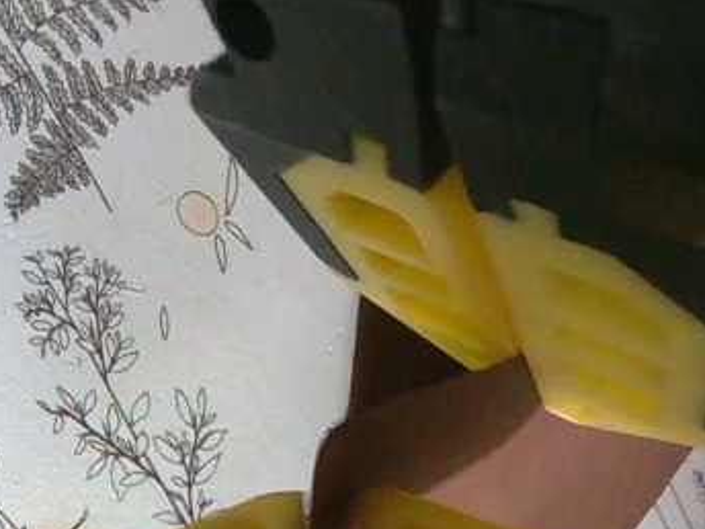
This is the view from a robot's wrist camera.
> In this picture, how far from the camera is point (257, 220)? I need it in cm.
Point (257, 220) sits about 15.2 centimeters away.
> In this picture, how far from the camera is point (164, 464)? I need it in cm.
Point (164, 464) sits about 13.1 centimeters away.
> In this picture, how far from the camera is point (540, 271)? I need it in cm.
Point (540, 271) sits about 6.3 centimeters away.
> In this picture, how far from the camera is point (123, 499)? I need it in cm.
Point (123, 499) sits about 12.6 centimeters away.
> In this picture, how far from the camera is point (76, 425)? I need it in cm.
Point (76, 425) sits about 12.5 centimeters away.
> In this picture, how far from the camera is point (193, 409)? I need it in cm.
Point (193, 409) sits about 13.6 centimeters away.
